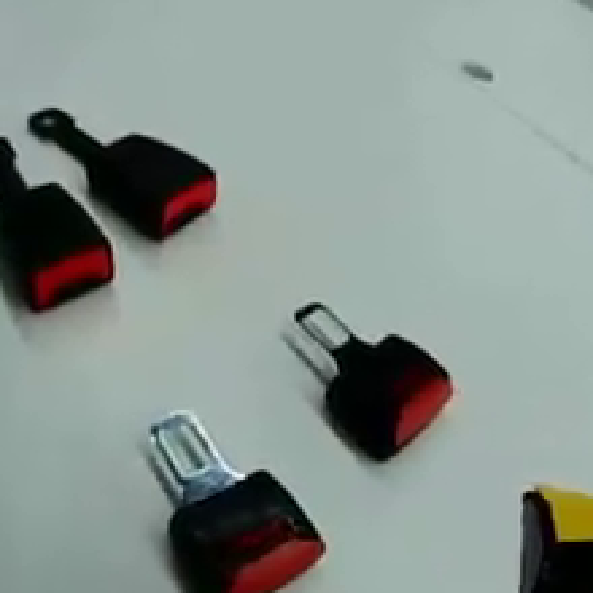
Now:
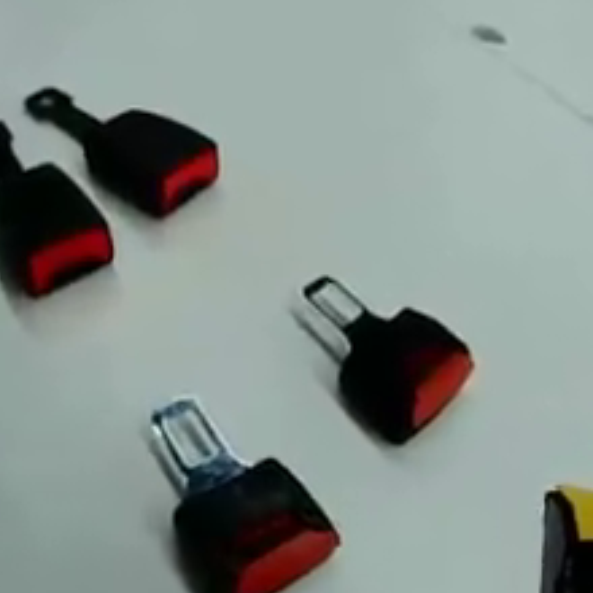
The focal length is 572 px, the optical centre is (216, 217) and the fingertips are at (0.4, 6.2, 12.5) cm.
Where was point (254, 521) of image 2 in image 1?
[246, 529]
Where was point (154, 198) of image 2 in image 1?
[154, 221]
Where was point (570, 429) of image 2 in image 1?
[545, 450]
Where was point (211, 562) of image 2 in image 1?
[204, 567]
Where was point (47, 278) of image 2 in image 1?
[49, 294]
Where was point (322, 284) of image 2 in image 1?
[312, 309]
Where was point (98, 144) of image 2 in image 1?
[100, 166]
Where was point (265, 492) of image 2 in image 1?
[256, 502]
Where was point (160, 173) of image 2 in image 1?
[160, 198]
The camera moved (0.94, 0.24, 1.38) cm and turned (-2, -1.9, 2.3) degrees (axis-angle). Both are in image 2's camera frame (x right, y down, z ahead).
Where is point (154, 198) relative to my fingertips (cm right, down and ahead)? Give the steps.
In image 1: (154, 221)
Lens distortion: small
Corrected for the turn = (154, 221) rotated by (2, 1.9, -2.3) degrees = (173, 203)
Shift in x = 173 - 154 = 19 px
Pixels from centre = 173 - 216 = -43 px
Depth = (focal length * move right - pixels from centre * move ahead) / shift = (572 * 0.94 - (-43) * 1.38) / 19 = (537.68 - (-59.34)) / 19 = 597.02 / 19 = 31.4 cm
Right of the camera = (x - centre x) * depth / focal length = (154 - 216) * 31.4 / 572 = -3.4 cm
Down from the camera = (y - centre y) * depth / focal length = (198 - 217) * 31.4 / 572 = -1.0 cm
Offset = (right, down, depth) - fingertips = (-3.4, -1.0, 31.4) - (0.4, 6.2, 12.5) = (-3.8, -7.2, 18.9) cm
If I closed now, would that point be between the fingertips? no
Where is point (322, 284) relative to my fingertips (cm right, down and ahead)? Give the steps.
In image 1: (312, 309)
Lens distortion: too large to triangulate
Estimated depth: about 28.0 cm
Right of the camera = (x - centre x) * depth / focal length = (322 - 216) * 28.0 / 572 = 5.2 cm
Down from the camera = (y - centre y) * depth / focal length = (284 - 217) * 28.0 / 572 = 3.3 cm
Offset = (right, down, depth) - fingertips = (5.2, 3.3, 28.0) - (0.4, 6.2, 12.5) = (4.8, -2.9, 15.5) cm
If I closed now, would that point be between the fingertips? no
